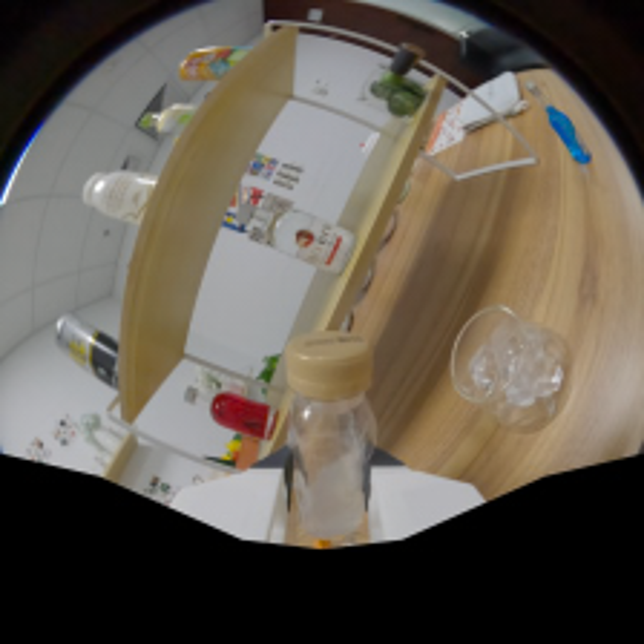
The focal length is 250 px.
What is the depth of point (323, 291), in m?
0.249
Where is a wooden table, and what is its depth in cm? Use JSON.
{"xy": [475, 245], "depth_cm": 26.9}
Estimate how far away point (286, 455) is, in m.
0.105
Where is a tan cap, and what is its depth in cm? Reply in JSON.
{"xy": [329, 360], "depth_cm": 8.3}
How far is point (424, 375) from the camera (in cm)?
29.6
